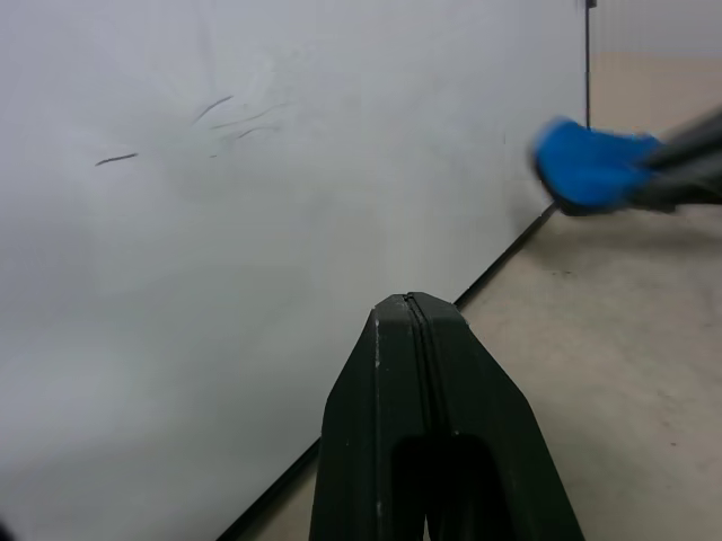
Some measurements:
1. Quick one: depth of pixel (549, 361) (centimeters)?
15.7 cm
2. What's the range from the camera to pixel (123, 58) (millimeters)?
86 mm
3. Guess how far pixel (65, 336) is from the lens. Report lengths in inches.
3.3 in
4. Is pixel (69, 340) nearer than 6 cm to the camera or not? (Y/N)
N
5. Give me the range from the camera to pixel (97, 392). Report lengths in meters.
0.089 m
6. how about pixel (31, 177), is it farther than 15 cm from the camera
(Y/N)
N
